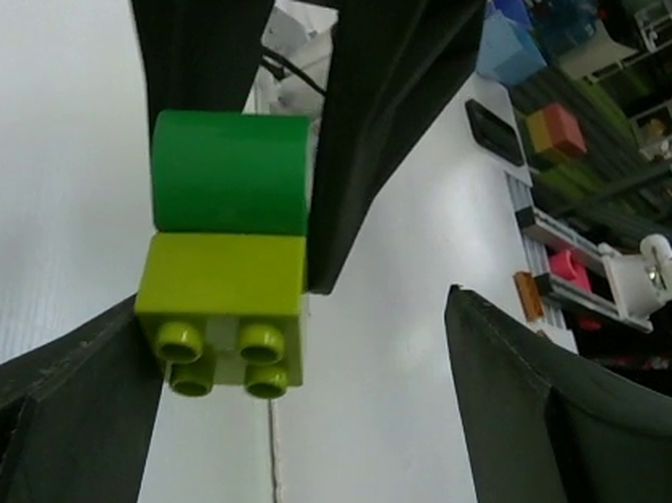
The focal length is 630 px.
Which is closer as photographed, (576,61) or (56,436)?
(56,436)

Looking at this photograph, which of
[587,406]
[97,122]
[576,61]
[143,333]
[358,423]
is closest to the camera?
[587,406]

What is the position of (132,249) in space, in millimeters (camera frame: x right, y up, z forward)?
(-132, 2, 406)

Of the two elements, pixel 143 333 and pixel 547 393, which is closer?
pixel 547 393

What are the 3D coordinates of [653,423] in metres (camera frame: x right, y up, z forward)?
(0.036, -0.020, 0.072)

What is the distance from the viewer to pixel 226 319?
120 mm

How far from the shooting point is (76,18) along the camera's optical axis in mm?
436

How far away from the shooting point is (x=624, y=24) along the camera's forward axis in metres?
5.168

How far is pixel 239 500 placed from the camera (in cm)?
40.3

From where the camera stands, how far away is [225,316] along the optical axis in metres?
0.120

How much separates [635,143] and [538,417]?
6.010 m

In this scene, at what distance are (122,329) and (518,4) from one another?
1101 mm

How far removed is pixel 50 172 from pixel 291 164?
0.304 meters

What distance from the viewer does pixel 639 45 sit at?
5247mm

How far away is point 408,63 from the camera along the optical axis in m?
0.138

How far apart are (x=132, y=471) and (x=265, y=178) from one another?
0.066 m

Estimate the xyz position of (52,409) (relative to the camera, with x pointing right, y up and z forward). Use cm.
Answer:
(-4.1, -2.3, 9.1)

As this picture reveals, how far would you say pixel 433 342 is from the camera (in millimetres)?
634

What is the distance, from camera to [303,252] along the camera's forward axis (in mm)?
129

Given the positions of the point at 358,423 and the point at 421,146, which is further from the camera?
the point at 421,146

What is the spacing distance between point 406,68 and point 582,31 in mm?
4709

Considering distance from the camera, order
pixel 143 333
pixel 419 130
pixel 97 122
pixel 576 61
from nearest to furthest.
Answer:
pixel 143 333 < pixel 419 130 < pixel 97 122 < pixel 576 61

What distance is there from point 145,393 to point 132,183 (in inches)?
12.33
